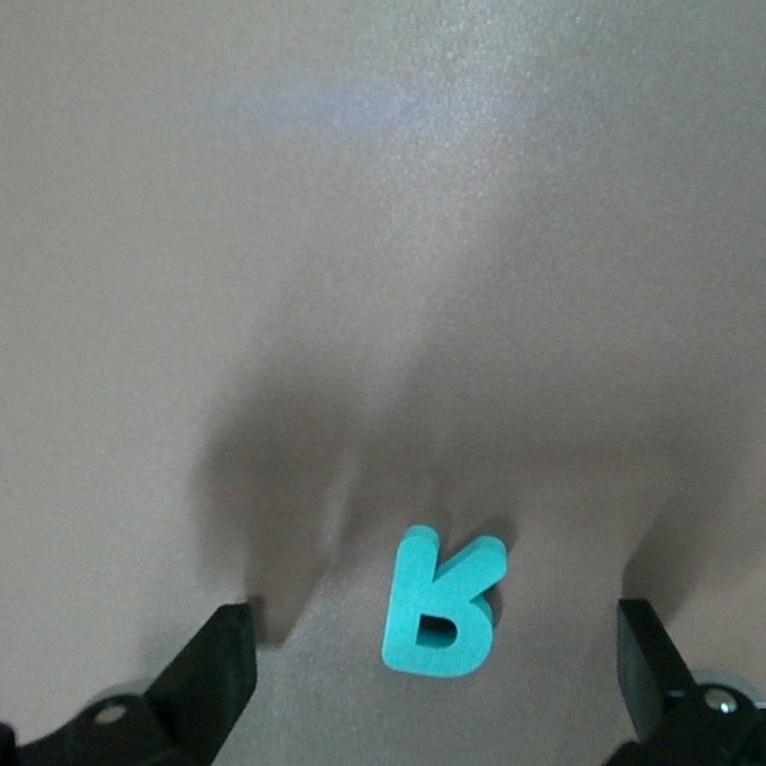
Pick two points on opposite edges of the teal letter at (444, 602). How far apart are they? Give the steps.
Physical size ≈ 2.9 cm
Opposite edges: (432, 675), (452, 558)
Size in pixels = √((452 - 432)² + (675 - 558)²) = 119 px
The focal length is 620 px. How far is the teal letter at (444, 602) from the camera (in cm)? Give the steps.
Distance from the camera = focal length · physical size / size in pixels = 620 · 2.9 / 119 = 15.1 cm
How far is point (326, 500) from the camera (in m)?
0.148
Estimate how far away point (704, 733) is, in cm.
9.6
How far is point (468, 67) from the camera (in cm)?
13.2
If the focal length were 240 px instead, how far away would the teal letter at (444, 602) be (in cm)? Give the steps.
Distance from the camera = focal length · physical size / size in pixels = 240 · 2.9 / 119 = 5.8 cm
